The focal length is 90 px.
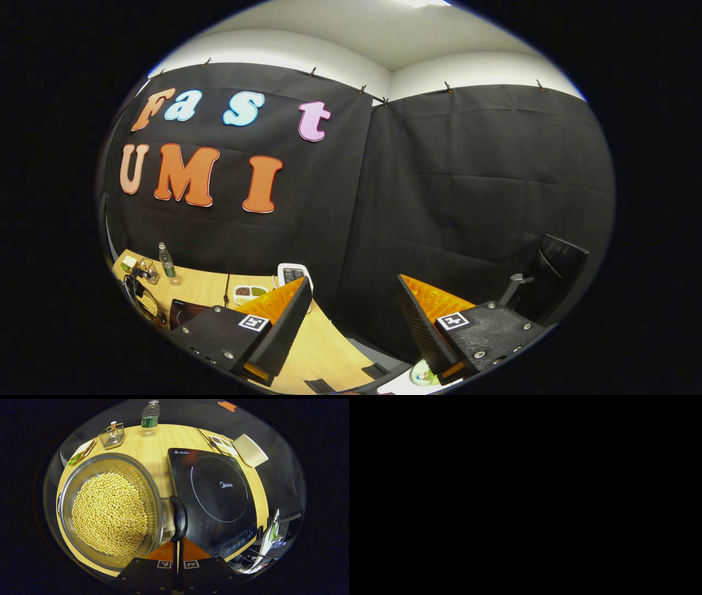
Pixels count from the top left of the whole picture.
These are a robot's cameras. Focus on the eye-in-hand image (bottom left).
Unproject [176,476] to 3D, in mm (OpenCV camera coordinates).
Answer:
(5, -45, 152)

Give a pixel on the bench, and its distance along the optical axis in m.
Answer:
[153,450], 0.209 m

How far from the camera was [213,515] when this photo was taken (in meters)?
0.145

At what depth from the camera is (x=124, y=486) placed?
0.530ft

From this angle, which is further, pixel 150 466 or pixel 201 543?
pixel 150 466

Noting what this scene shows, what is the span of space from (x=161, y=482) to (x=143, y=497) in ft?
0.185

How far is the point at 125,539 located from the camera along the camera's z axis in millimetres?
136

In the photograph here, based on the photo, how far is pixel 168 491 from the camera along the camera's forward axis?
183mm

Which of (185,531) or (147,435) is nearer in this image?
(185,531)

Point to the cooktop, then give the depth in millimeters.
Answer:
[218, 492], 160 millimeters

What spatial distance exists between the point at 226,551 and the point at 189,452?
274 mm

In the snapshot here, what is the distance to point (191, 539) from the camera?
129 millimetres

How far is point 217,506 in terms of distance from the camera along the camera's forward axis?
0.498 feet

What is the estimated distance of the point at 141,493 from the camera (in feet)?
0.524

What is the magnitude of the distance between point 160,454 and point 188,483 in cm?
13.8

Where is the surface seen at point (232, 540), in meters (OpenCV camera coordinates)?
(0.130, 0.107, 0.140)

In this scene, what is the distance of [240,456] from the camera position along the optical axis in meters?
0.305

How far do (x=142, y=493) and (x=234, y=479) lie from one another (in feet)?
0.719

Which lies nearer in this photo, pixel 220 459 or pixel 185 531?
pixel 185 531
